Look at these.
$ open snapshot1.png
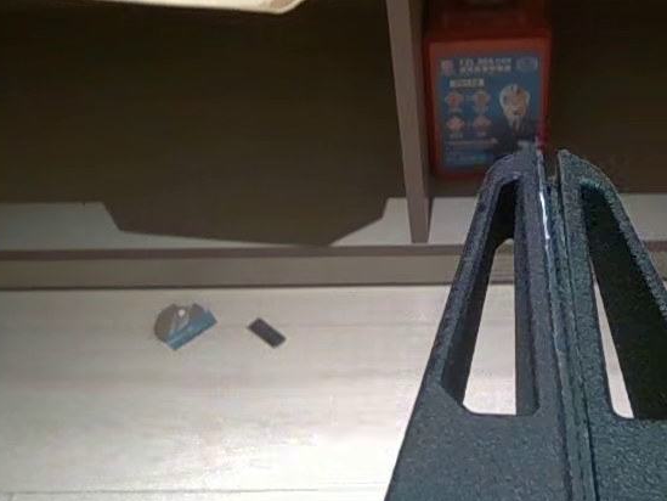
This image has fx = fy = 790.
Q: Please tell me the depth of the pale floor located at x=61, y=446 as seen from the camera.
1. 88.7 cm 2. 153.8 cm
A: 1.
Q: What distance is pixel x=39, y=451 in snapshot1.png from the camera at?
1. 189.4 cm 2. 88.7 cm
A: 2.
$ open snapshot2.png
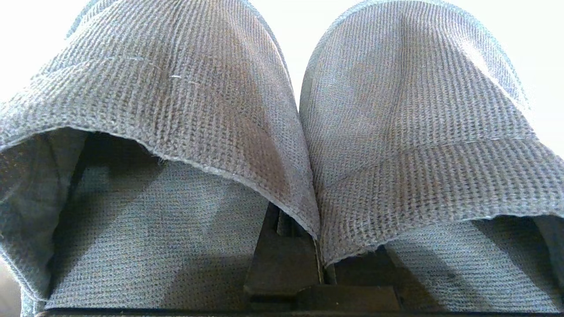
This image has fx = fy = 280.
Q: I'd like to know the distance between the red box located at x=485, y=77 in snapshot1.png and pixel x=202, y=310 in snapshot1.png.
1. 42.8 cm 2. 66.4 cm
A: 1.
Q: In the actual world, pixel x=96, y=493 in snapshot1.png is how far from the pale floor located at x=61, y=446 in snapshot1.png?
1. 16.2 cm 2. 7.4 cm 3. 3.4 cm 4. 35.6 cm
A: 2.
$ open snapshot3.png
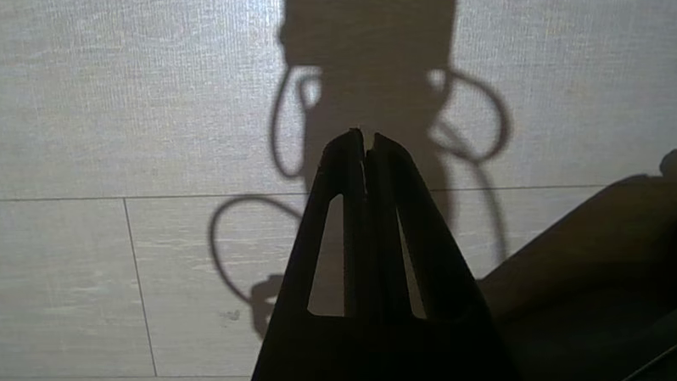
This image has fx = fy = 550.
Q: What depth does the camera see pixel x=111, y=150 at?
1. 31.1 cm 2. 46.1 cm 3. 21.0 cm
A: 2.
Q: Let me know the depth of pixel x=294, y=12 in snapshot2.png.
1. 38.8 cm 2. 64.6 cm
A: 1.
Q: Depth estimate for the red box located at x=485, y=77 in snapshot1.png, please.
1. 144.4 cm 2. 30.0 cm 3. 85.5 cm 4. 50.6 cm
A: 3.
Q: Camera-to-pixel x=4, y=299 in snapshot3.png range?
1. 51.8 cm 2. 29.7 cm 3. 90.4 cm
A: 1.
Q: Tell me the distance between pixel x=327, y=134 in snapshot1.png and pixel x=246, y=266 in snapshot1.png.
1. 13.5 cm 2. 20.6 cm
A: 2.
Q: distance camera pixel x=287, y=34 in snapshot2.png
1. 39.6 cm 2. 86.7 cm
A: 1.
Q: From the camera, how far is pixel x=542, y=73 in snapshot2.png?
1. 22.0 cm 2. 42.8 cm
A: 2.
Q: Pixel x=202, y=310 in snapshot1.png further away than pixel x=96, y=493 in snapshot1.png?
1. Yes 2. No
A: 1.
